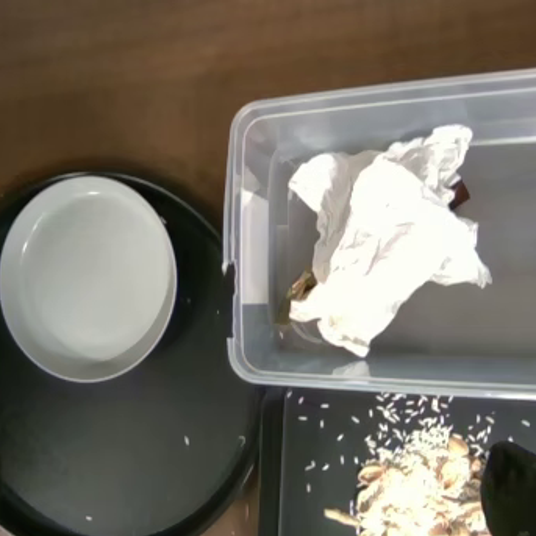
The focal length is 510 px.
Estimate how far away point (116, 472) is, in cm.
46.8
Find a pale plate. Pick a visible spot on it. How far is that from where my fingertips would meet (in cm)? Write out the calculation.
Where the fingertips would meet: pixel (236, 466), depth ≈ 9.5 cm
Pale plate: pixel (88, 260), depth ≈ 48.3 cm
Ahead = object depth − fingertip depth = 48.3 − 9.5 = 38.8 cm
Right of the fingertips ≈ -14.2 cm
Down from the fingertips ≈ -5.4 cm
Total distance = √(ahead² + right² + down²) = √(38.8² + (-14.2)² + (-5.4)²) = 41.7 cm
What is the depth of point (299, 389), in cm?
42.3
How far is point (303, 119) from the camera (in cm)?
34.3
